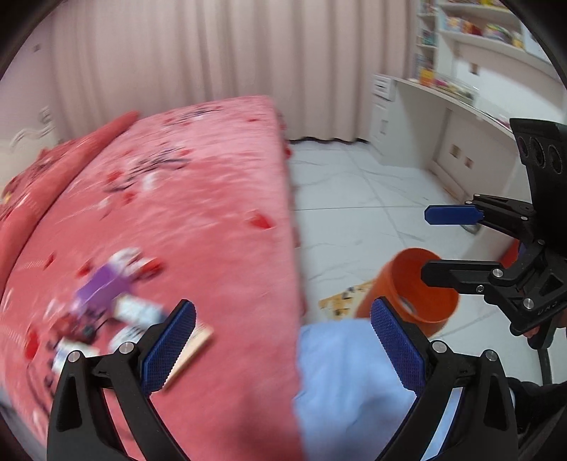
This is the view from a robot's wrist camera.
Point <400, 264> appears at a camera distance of 21 inches.
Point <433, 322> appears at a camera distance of 14 inches.
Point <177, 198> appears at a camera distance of 16 inches.
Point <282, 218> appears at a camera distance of 15 inches.
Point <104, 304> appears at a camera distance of 8 inches.
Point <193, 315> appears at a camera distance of 4 inches.
